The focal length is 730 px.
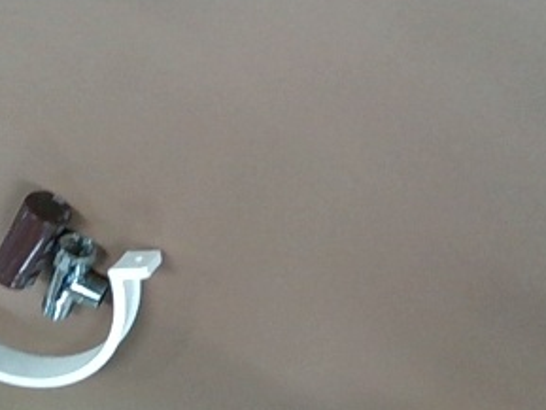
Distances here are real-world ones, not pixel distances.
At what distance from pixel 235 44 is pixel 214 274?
0.479ft

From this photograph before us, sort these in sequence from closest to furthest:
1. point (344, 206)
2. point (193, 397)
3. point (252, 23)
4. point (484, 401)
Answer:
point (252, 23) → point (344, 206) → point (484, 401) → point (193, 397)

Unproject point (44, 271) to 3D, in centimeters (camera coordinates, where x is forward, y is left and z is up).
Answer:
(47.6, 14.7, -4.3)

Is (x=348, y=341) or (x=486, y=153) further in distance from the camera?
(x=348, y=341)

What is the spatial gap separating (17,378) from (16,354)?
0.072ft

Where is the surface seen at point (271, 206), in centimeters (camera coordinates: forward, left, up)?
(43.2, 0.1, -0.1)

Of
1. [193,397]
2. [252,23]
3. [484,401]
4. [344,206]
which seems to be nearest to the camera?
[252,23]

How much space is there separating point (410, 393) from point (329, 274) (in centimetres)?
10.0

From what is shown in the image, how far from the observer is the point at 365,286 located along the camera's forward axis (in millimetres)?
442

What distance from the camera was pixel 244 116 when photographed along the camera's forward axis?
0.412 metres

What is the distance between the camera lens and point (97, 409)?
528mm

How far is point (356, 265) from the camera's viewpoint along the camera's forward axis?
437 millimetres

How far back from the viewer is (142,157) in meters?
0.436

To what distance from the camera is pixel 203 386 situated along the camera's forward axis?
500 millimetres

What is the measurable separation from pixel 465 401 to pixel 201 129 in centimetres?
23.9

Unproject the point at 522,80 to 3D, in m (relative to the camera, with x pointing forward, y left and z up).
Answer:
(0.373, -0.128, 0.064)

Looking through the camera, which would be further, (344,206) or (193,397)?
(193,397)

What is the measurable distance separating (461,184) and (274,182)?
10.6 cm

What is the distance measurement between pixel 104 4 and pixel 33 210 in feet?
0.427

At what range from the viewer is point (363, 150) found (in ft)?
1.332

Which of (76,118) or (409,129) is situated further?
(76,118)

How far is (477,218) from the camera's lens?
40.9 cm

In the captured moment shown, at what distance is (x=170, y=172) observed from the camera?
437mm
